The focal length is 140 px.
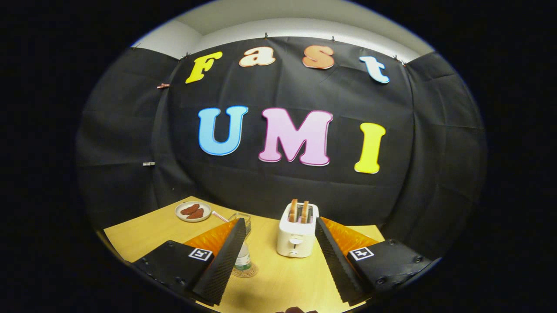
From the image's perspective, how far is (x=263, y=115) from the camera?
703 mm

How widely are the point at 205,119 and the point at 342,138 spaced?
796mm

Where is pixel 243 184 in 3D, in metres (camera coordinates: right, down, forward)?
(-0.213, 0.138, 0.758)

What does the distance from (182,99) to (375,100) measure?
51.03 inches

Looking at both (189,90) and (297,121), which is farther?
(189,90)

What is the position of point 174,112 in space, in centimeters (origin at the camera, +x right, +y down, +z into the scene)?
(-82.8, -44.0, 79.6)

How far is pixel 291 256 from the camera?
387mm

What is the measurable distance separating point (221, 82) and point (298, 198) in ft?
3.055

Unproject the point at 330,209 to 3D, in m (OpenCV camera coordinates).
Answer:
(0.267, 0.296, 0.711)

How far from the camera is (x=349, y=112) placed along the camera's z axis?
646mm

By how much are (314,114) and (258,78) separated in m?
0.415

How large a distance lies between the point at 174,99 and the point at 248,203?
107.6 centimetres

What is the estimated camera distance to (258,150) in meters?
0.723

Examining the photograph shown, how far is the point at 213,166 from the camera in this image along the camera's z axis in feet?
2.556

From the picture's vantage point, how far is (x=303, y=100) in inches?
26.35

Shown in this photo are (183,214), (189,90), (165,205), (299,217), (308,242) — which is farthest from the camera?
(165,205)

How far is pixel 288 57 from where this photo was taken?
2.115 ft

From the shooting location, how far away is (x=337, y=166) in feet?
2.234

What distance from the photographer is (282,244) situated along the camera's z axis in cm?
39.1

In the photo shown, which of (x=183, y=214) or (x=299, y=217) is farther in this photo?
(x=183, y=214)

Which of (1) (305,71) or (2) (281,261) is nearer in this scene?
(2) (281,261)

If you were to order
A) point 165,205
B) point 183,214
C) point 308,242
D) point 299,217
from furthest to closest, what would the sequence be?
point 165,205
point 183,214
point 299,217
point 308,242

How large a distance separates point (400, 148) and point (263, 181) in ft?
2.733
